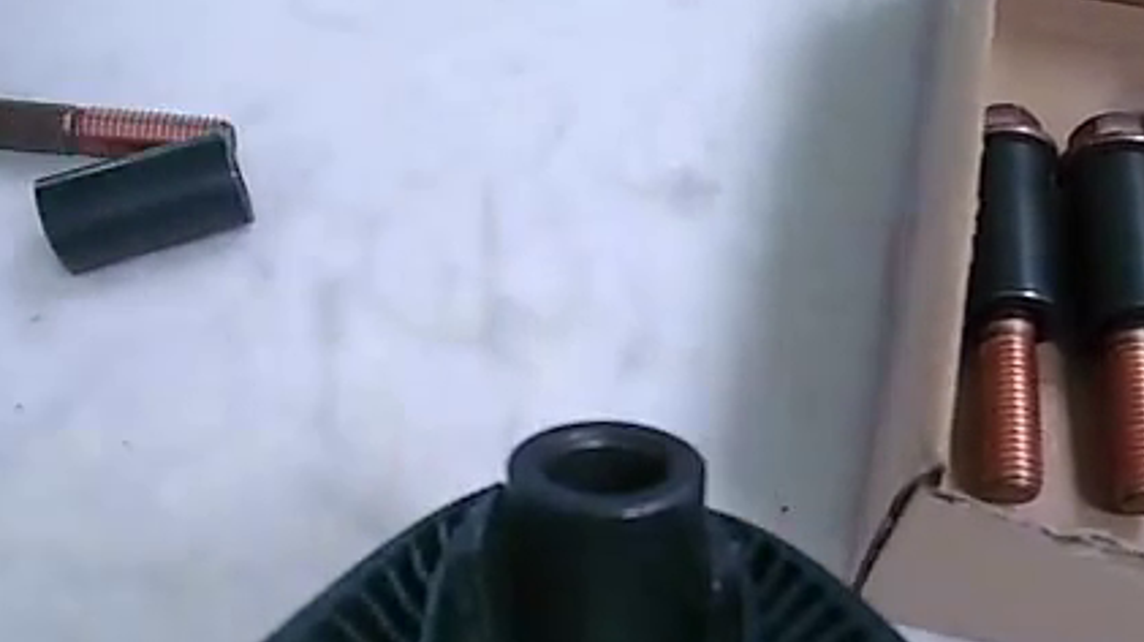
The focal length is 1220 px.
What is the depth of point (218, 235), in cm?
23.1
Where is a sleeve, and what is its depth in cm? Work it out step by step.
Pixel: (599, 627)
Opposite edges: (498, 624), (710, 624)
Size in the image = 710 − 498 = 212 px
True size ≈ 2.1 cm
Depth = focal length × true size ÷ size in the image = 1220 × 2.1 ÷ 212 = 12.1 cm
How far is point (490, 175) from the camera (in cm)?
23.9
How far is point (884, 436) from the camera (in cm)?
18.9
